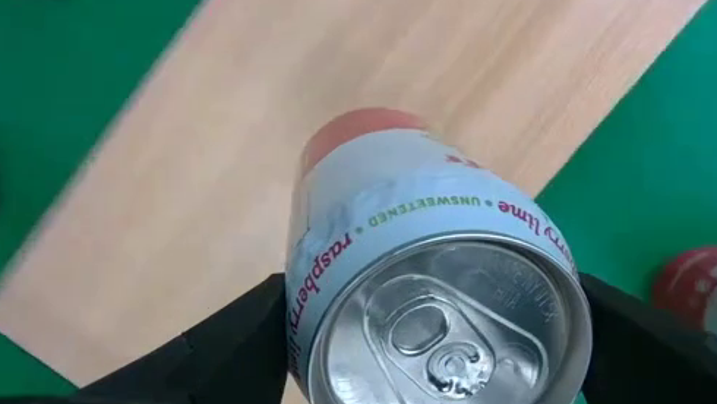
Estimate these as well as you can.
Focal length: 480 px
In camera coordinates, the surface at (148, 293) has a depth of 27.5 centimeters.
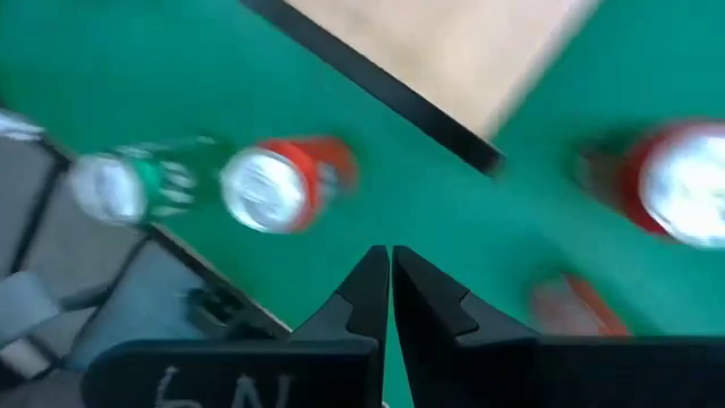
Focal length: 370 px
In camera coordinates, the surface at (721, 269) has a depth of 29.3 centimeters.
